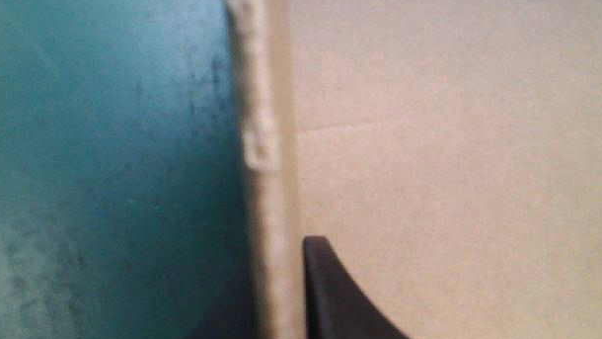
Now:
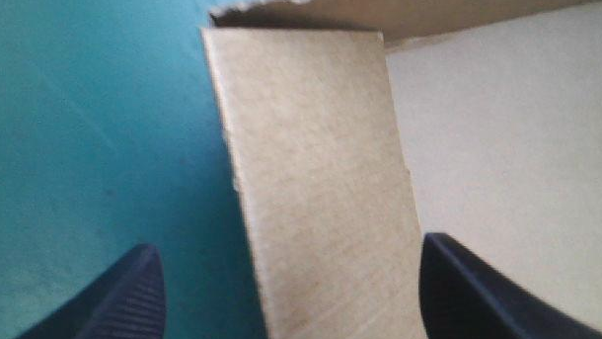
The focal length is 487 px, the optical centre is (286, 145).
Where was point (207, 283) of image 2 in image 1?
[149, 236]
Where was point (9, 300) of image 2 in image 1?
out of view
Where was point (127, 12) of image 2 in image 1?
out of view
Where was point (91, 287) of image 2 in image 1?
on the gripper
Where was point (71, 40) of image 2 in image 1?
out of view
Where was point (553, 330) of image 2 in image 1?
on the gripper
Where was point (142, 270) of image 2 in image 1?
on the gripper
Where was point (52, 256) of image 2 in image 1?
out of view
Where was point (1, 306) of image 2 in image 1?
out of view
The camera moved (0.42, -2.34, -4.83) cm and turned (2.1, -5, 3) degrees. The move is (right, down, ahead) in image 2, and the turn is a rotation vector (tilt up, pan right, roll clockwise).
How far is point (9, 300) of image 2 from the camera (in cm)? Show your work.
In image 1: out of view, so can't triangulate
Depth ≈ 24.5 cm
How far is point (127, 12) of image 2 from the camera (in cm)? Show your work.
In image 1: out of view, so can't triangulate
Depth ≈ 24.3 cm
